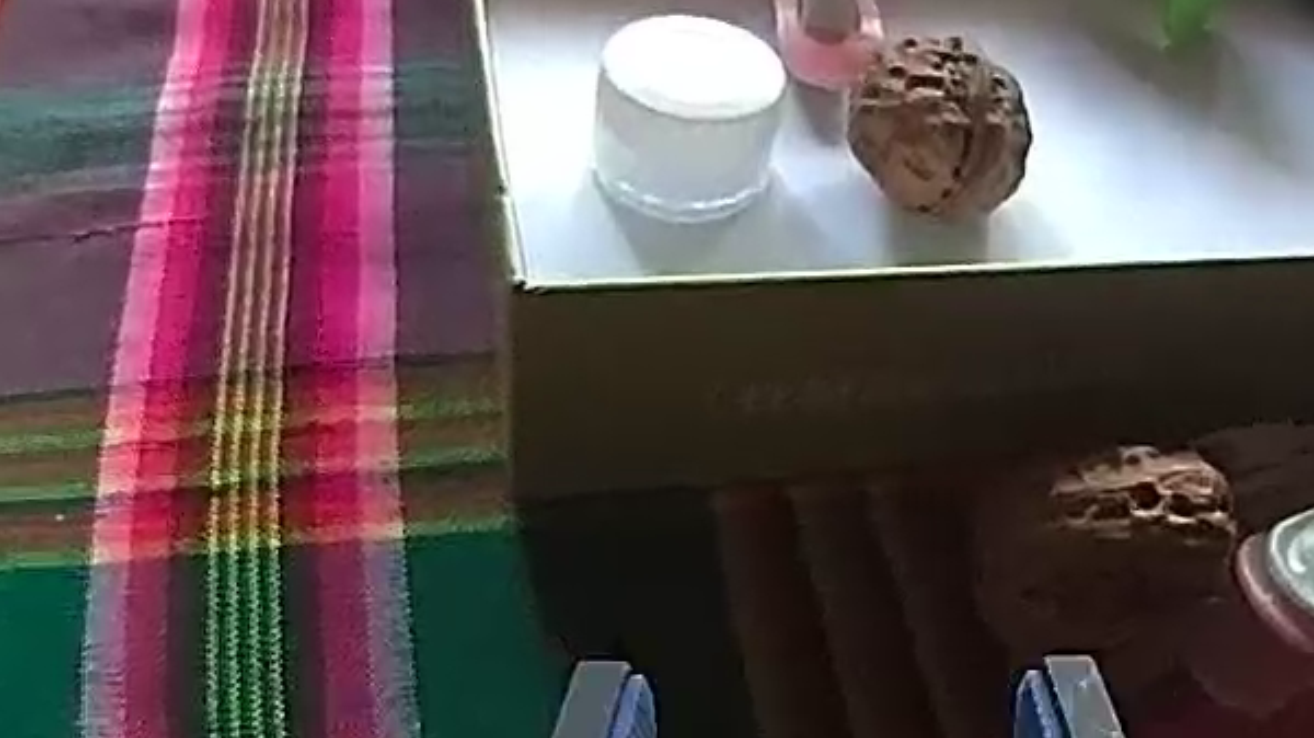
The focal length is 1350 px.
Query: camera fixed. does the brown wrinkled walnut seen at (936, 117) move left or right to get centred horizontally?
Result: Left
Query: Hey, can you tell me if the brown wrinkled walnut is wider than 7 centimetres?
Result: No
